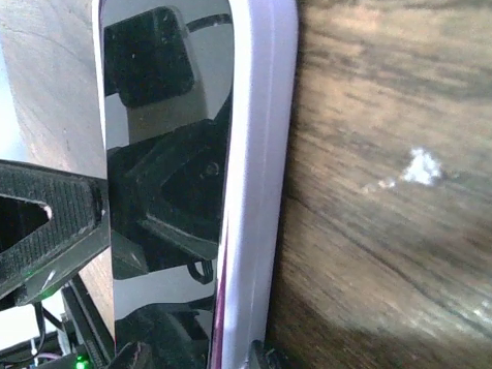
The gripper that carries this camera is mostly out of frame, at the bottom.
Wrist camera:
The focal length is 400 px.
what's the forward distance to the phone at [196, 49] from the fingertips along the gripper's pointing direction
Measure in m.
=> 0.014
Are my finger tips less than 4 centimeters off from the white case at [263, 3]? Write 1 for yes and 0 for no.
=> 0
